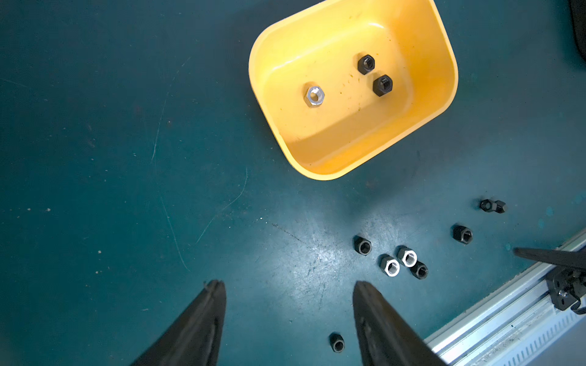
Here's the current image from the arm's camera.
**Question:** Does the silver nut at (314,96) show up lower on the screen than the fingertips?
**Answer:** No.

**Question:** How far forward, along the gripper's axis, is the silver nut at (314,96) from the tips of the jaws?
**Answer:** About 23.7 centimeters.

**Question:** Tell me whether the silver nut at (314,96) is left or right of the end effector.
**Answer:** It's right for the silver nut at (314,96).

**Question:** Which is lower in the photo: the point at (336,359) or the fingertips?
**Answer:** The point at (336,359) is lower in the photo.

